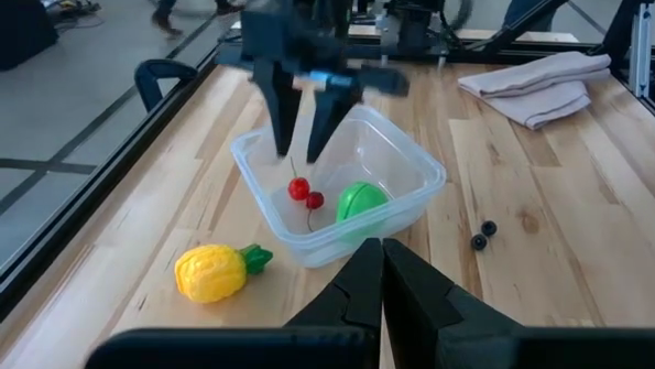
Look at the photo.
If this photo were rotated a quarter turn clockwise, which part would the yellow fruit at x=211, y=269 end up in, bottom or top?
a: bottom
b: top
b
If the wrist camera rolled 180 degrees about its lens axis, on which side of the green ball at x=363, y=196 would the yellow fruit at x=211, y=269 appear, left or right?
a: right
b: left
a
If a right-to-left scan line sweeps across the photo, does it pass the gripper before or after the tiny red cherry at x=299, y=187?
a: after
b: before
b
